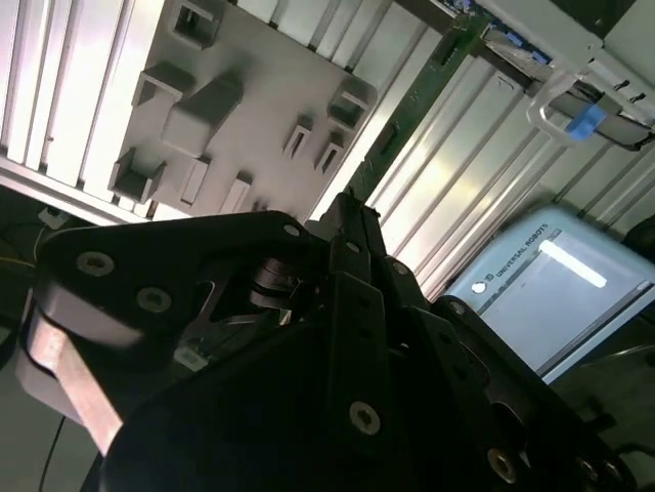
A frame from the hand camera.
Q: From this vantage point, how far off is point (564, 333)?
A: Approximately 53.6 centimeters.
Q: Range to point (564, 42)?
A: It's about 22.0 centimeters away.
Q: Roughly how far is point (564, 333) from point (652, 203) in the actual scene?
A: About 19.1 centimeters apart.
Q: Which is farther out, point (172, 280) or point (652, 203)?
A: My answer is point (652, 203).
